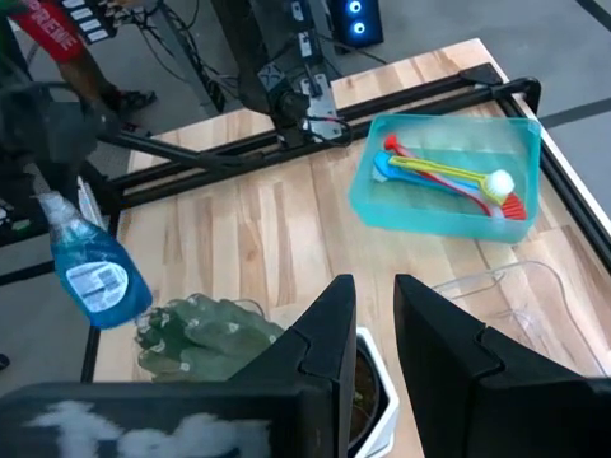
d(the point at (175, 48), the point at (321, 248)) (cm) ... 137.9
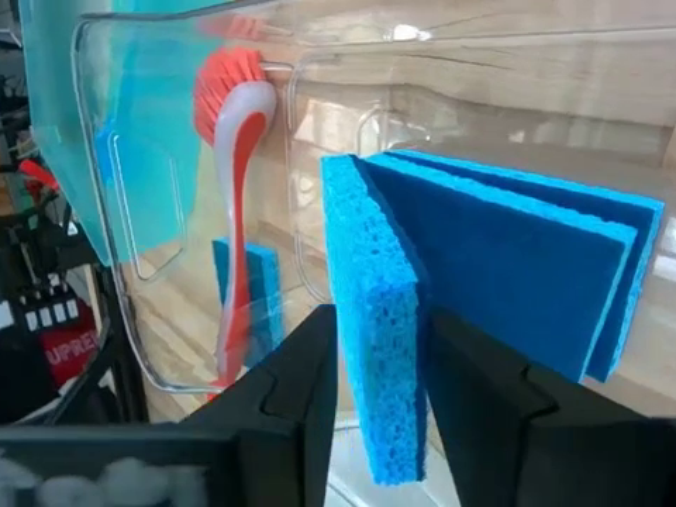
d(the point at (110, 354), the point at (266, 24)) (cm) ... 51.1
